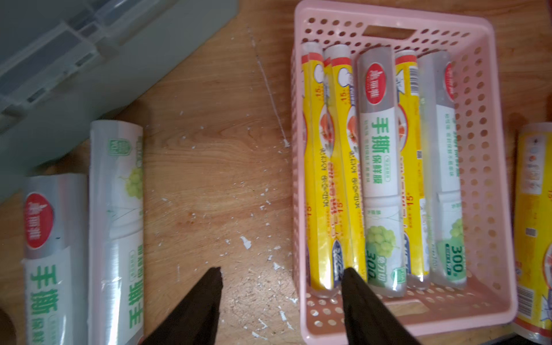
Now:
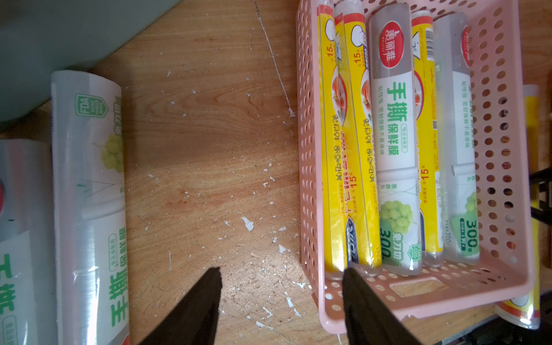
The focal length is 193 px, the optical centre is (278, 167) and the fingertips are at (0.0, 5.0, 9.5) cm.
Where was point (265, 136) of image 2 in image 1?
[262, 164]
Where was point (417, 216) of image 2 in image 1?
[400, 241]
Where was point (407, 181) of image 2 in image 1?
[390, 208]
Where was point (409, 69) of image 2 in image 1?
[392, 105]
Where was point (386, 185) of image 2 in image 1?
[371, 211]
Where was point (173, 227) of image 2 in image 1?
[181, 244]
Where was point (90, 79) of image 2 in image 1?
[119, 125]
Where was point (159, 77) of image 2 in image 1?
[173, 116]
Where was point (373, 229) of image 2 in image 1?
[358, 252]
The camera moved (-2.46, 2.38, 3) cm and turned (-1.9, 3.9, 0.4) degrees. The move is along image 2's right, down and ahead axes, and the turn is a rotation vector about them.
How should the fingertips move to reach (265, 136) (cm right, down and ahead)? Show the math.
In image 1: (262, 164)
Lens distortion: small, but non-square pixels can throw off triangulation
Depth by eye ≈ 24.4 cm
Right of the camera ≈ -1.6 cm
Down from the camera ≈ -3.7 cm
Offset = (right, down, depth) − fingertips = (-1.6, -3.7, 24.4) − (0.0, 5.0, 9.5) = (-1.6, -8.7, 14.9) cm
Would the fingertips close on that exact spot? no
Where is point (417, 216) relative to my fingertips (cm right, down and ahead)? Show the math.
In image 1: (400, 241)
Lens distortion: small
With the camera's turn undone = (400, 241) rotated by (1.9, -3.9, -0.4) degrees = (382, 230)
Disparity in x = 382 − 417 = -35 px
Pixels from centre = 382 − 278 = 104 px
Depth = (focal length × move right − pixels from centre × move ahead) ÷ disparity = (193 × (-2.46) − 104 × 3) ÷ (-35) = (-474.78 − 312) ÷ (-35) = -786.78 ÷ (-35) = 22.5 cm
Right of the camera ≈ 16.2 cm
Down from the camera ≈ 5.4 cm
Offset = (right, down, depth) − fingertips = (16.2, 5.4, 22.5) − (0.0, 5.0, 9.5) = (16.2, 0.4, 13.0) cm
Would the fingertips close on that exact spot? no
